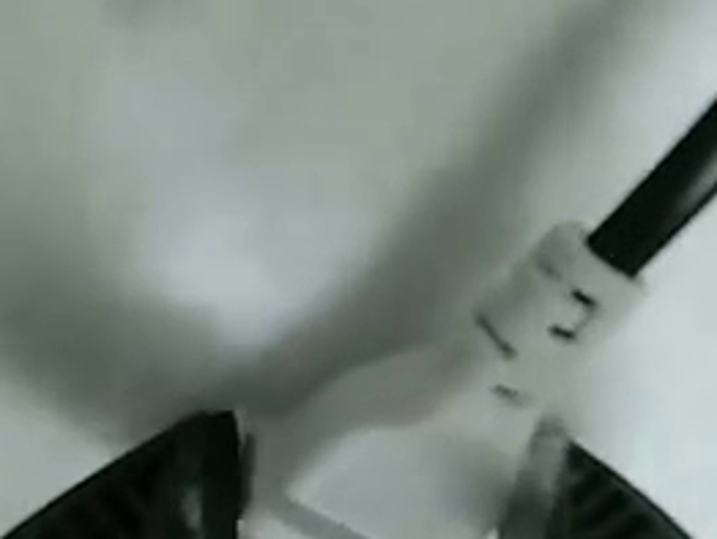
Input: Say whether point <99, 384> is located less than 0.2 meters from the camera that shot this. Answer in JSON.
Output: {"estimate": true}
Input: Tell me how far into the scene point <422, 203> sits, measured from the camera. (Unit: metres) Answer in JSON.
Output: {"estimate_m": 0.11}
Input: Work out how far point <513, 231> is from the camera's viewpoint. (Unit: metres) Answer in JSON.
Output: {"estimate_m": 0.11}
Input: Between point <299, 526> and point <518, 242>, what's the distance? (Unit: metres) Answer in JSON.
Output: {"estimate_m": 0.03}
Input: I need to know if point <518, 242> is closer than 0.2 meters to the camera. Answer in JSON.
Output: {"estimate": true}
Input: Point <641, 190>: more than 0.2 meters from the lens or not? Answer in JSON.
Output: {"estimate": false}
